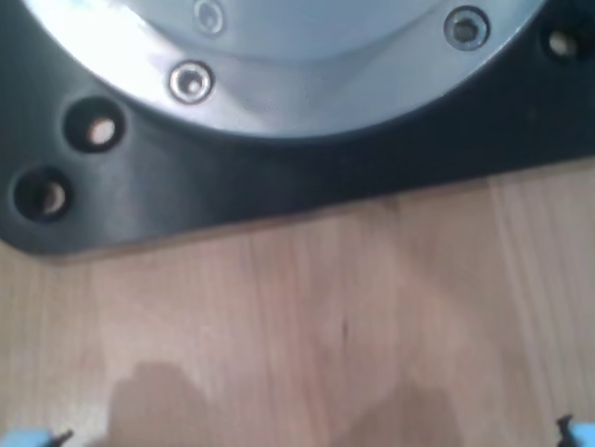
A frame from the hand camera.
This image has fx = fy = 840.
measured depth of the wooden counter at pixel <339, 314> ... 0.17 metres
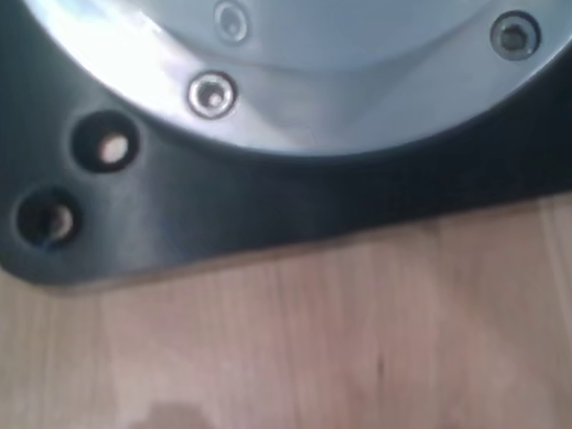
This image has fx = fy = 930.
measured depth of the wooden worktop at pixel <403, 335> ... 0.17 metres
